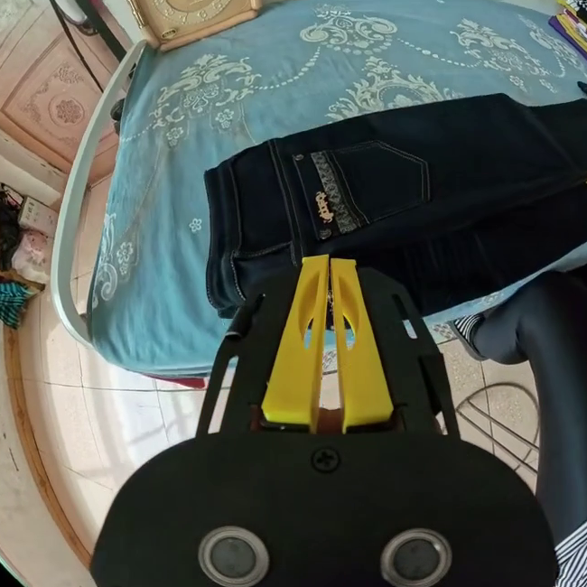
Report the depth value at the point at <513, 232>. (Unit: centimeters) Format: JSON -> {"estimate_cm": 23.8}
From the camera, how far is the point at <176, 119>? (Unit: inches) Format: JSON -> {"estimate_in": 16.3}
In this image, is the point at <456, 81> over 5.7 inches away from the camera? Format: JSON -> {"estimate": true}
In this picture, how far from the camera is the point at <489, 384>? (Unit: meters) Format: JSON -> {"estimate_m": 0.648}
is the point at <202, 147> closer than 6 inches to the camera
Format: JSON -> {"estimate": false}
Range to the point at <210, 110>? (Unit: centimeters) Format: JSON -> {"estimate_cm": 39.7}
